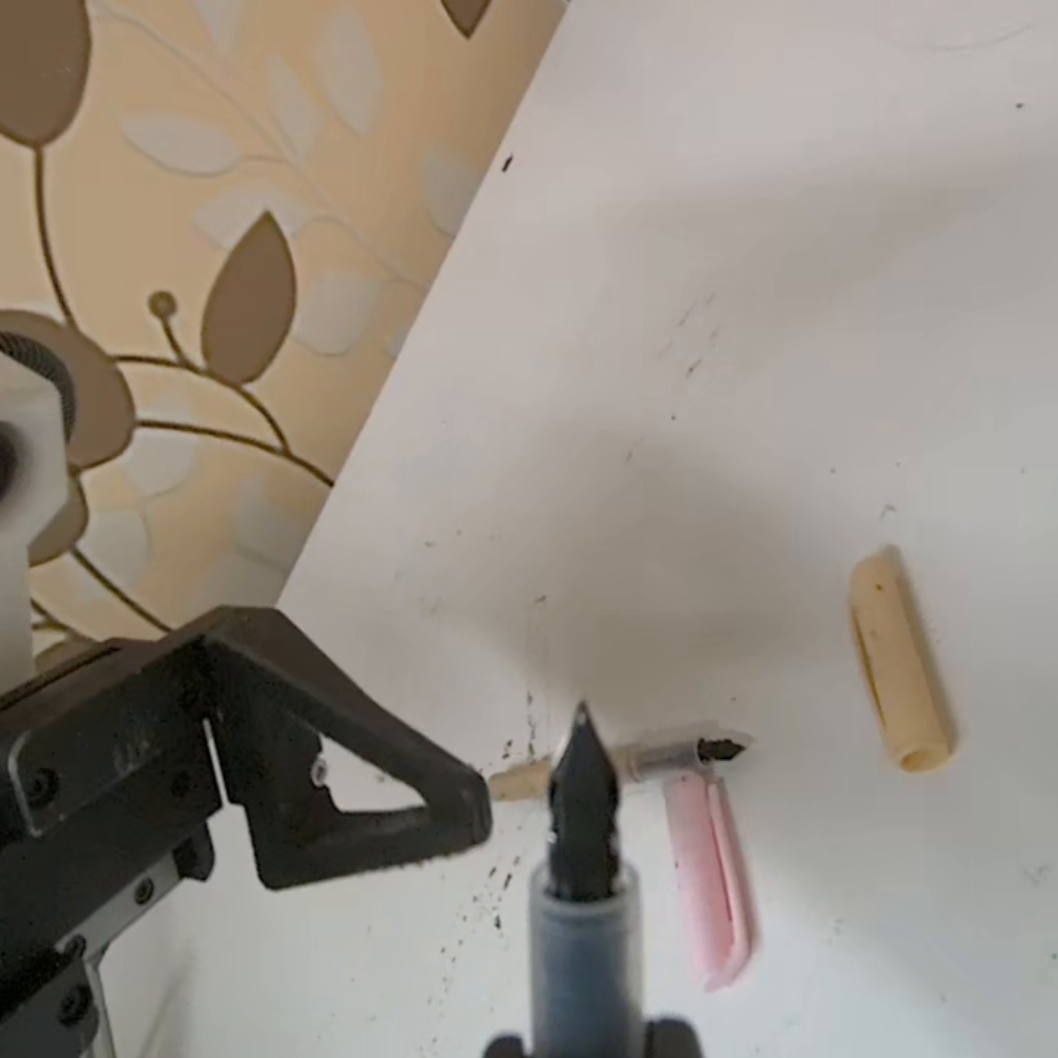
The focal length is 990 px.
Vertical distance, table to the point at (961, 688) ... 0.0 centimetres.
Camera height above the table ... 22.8 centimetres.
